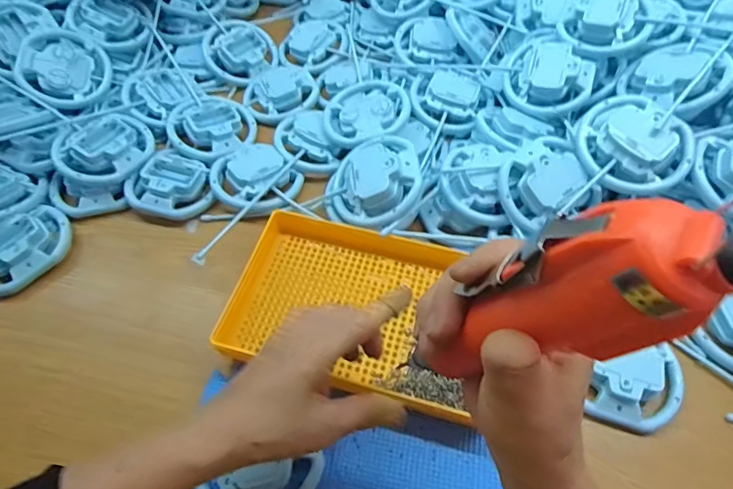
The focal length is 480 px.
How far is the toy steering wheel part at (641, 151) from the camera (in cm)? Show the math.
Opposite edges: (572, 144), (695, 144)
True span ≈ 11.8 cm
Apparent span = 695 − 572 = 123 px
Distance = focal length × true span ÷ apparent span = 480 × 11.8 ÷ 123 = 46.0 cm
